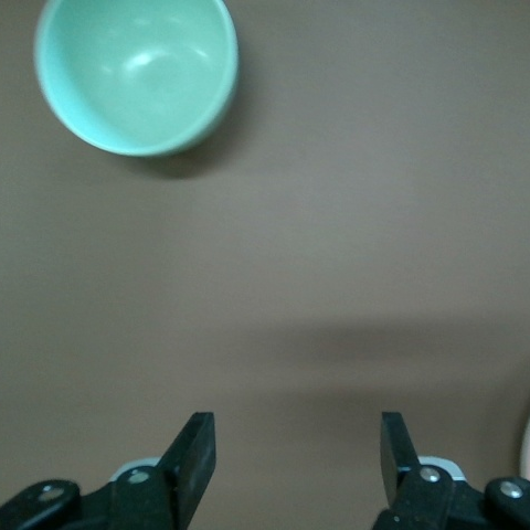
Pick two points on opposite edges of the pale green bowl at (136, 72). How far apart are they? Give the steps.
Actual size ≈ 13.7 cm
Edges: (38, 78), (236, 78)
Apparent size = 236 - 38 = 198 px
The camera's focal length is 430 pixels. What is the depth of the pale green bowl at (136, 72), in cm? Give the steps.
Depth = focal length · actual size / apparent size = 430 · 13.7 / 198 = 29.8 cm
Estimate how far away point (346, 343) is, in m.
0.339
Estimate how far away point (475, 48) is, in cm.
32.7
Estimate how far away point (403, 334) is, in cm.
33.6
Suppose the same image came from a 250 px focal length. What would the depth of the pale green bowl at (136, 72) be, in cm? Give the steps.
Depth = focal length · actual size / apparent size = 250 · 13.7 / 198 = 17.3 cm
